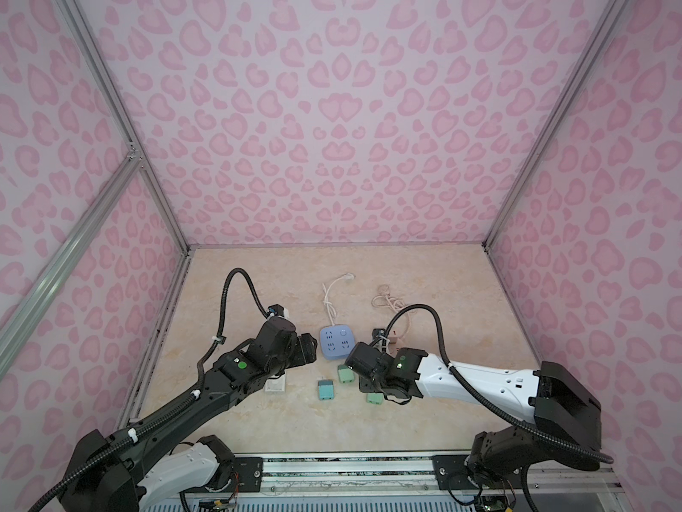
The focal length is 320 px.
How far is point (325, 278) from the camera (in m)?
1.129
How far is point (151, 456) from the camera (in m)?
0.430
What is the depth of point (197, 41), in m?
0.770
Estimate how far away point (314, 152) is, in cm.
98.8
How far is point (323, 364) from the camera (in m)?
0.929
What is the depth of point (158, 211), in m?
1.095
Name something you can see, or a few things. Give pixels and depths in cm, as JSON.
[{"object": "teal plug adapter", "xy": [326, 389], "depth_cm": 86.2}, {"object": "aluminium base rail", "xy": [365, 478], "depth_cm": 75.1}, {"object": "white power strip cable", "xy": [348, 276], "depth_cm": 111.2}]
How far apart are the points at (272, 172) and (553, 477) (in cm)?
110.2
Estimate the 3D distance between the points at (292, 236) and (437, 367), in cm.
81.4
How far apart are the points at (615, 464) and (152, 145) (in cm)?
146.1
